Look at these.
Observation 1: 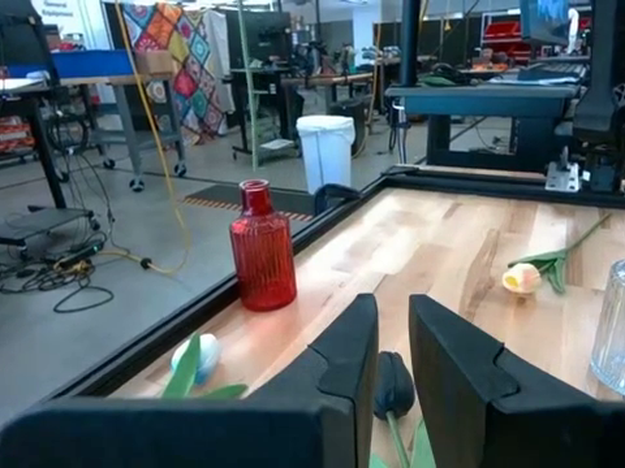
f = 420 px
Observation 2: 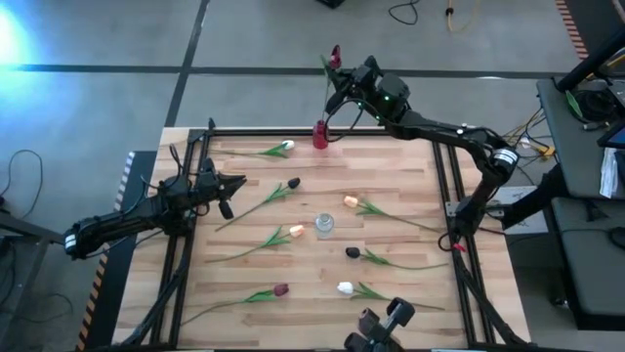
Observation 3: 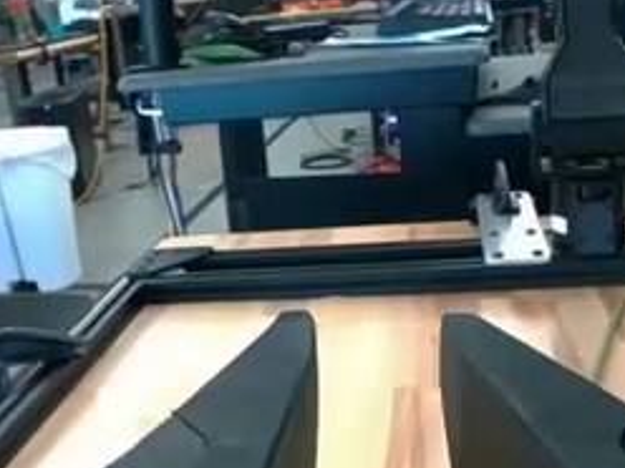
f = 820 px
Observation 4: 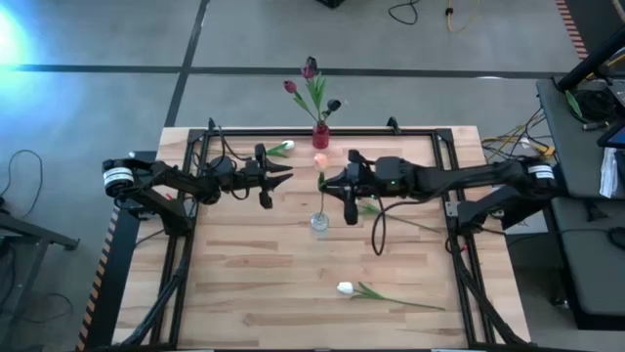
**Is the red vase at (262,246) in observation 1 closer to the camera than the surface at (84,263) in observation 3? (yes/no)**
yes

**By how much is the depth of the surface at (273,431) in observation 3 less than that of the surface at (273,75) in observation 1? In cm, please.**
423.8 centimetres

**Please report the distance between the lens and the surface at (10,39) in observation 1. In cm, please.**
about 252.7 centimetres

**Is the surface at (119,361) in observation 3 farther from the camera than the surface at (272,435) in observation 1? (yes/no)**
yes

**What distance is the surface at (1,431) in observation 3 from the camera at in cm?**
about 47.0 centimetres

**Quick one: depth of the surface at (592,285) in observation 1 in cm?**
about 42.0 centimetres

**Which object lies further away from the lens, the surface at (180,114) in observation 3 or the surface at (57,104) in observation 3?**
the surface at (57,104) in observation 3

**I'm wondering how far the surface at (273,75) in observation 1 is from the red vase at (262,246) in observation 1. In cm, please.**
about 422.9 centimetres

